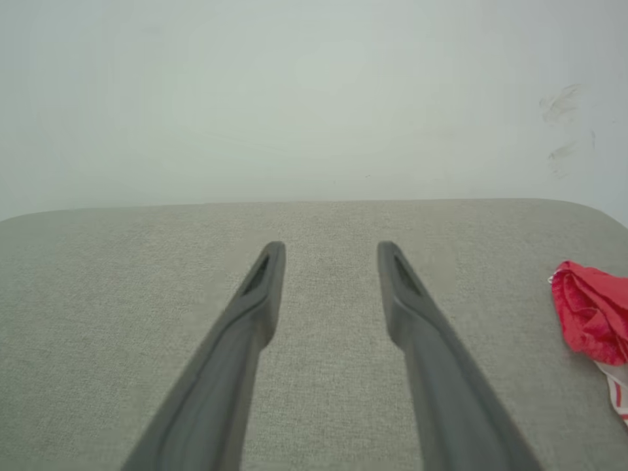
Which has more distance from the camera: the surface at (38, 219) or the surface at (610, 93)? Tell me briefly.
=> The surface at (38, 219) is deeper.
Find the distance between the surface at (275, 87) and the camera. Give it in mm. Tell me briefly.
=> 610mm or so.
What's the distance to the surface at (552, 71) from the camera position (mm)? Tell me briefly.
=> 522mm from the camera.
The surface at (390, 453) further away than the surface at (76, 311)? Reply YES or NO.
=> NO.
